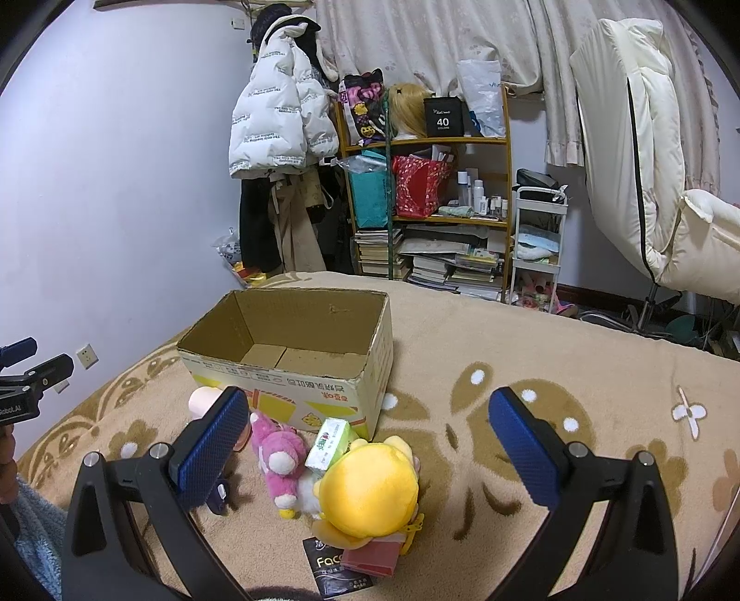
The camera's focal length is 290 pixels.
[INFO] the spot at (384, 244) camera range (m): 1.20
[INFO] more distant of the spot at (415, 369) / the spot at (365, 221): spot at (365, 221)
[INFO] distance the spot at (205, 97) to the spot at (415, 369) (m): 1.56
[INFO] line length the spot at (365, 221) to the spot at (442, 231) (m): 0.33
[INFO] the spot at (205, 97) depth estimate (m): 0.97
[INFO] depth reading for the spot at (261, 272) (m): 1.30
